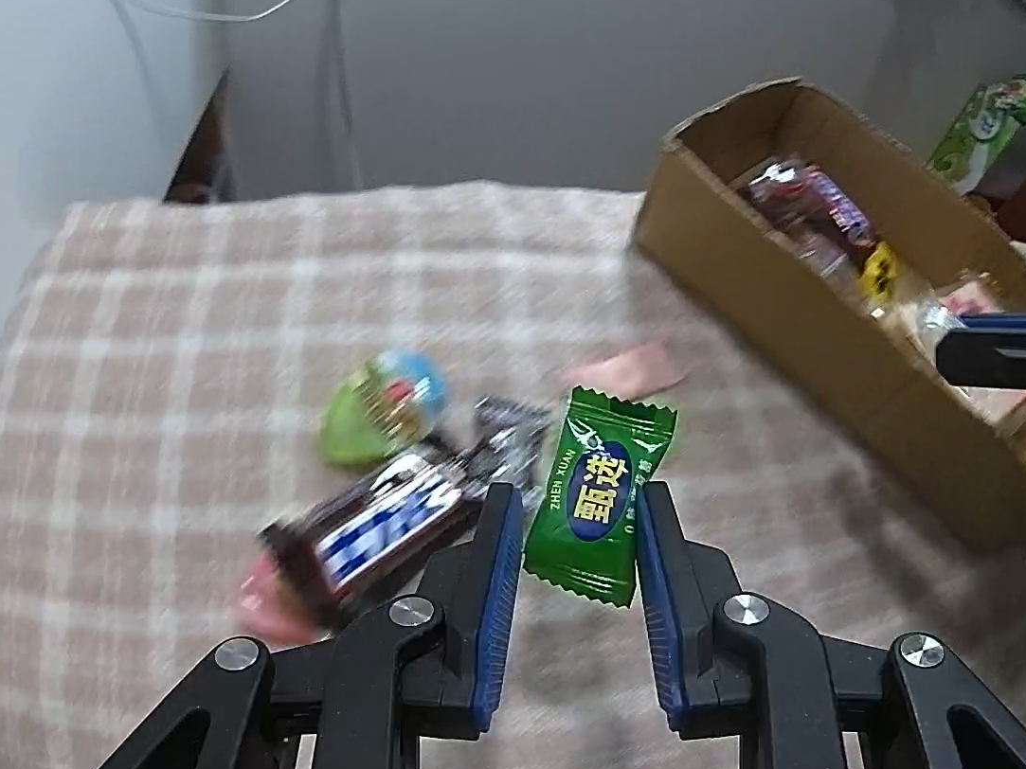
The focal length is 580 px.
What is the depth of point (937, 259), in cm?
32.7
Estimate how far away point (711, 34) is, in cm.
63.8
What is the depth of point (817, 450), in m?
0.25
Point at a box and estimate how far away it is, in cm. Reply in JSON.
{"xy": [992, 488], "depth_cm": 20.5}
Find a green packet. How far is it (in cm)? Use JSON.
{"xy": [581, 543], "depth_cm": 11.6}
